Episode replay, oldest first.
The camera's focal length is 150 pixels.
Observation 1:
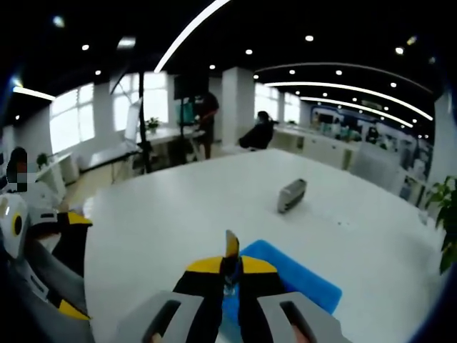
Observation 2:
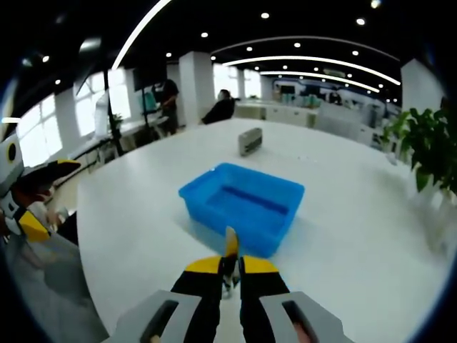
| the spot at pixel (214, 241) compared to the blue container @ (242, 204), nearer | the spot at pixel (214, 241) |
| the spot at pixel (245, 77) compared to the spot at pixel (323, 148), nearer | the spot at pixel (323, 148) |
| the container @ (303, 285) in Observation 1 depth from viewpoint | 0.18 meters |
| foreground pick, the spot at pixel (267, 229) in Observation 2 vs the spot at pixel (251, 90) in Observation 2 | the spot at pixel (267, 229) in Observation 2 |
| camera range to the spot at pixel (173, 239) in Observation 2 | 0.21 meters |
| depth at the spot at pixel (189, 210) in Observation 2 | 0.25 meters |
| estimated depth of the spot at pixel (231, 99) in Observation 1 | 3.62 meters |
